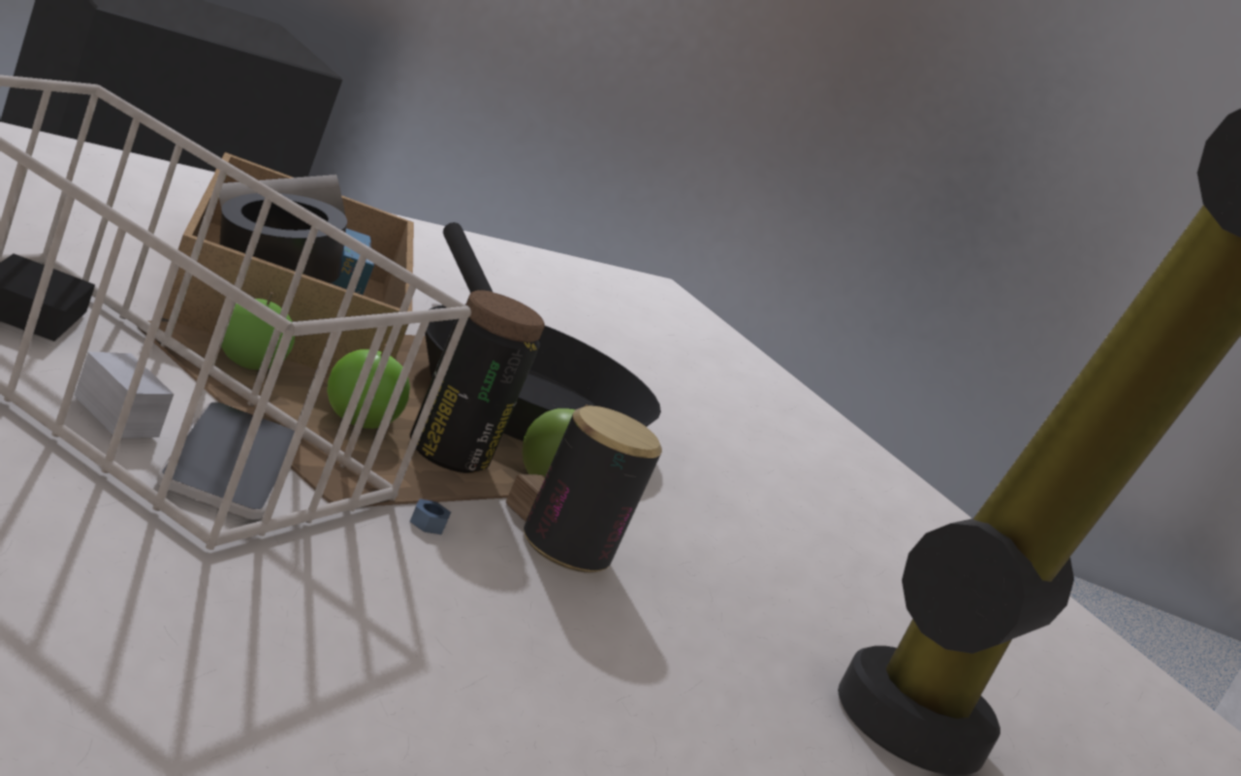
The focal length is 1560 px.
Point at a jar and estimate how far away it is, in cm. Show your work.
Location: (480, 383)
Edges: (452, 471), (511, 299)
Apparent span = sqrt((511 - 452)^2 + (471 - 299)^2) = 182 px
Physical span: about 14.6 cm
Distance from the camera = focal length * physical span / apparent span = 1560 * 14.6 / 182 = 125.1 cm
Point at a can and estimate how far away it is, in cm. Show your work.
Location: (591, 489)
Edges: (559, 564), (625, 415)
Apparent span = sqrt((625 - 559)^2 + (564 - 415)^2) = 163 px
Physical span: about 12.4 cm
Distance from the camera = focal length * physical span / apparent span = 1560 * 12.4 / 163 = 118.7 cm
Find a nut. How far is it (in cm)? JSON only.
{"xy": [429, 516], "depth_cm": 114.0}
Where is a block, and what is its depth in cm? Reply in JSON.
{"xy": [111, 389], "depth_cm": 108.1}
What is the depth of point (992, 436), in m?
4.190
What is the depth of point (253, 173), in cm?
156.5
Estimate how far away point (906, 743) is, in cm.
111.3
